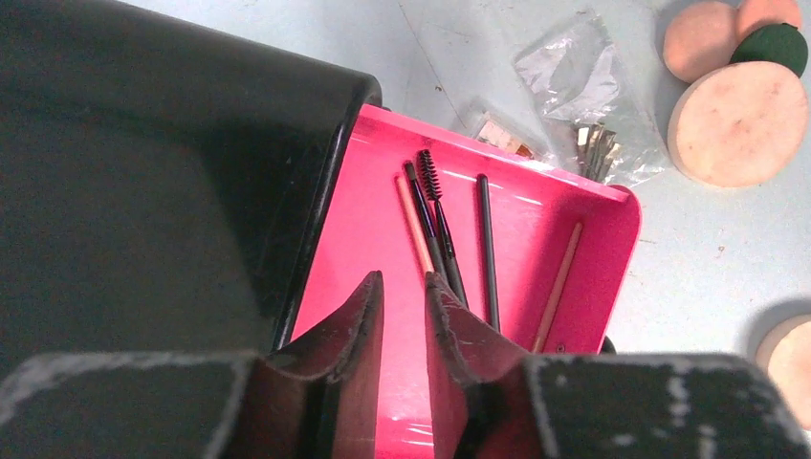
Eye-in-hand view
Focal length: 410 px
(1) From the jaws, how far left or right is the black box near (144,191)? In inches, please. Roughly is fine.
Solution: 4 inches to the left
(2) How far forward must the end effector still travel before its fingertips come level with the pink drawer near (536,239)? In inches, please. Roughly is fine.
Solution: 2 inches
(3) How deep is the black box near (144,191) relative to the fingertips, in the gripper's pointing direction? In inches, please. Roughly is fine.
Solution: 1 inch
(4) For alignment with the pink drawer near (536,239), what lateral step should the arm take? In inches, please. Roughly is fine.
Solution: 3 inches to the right
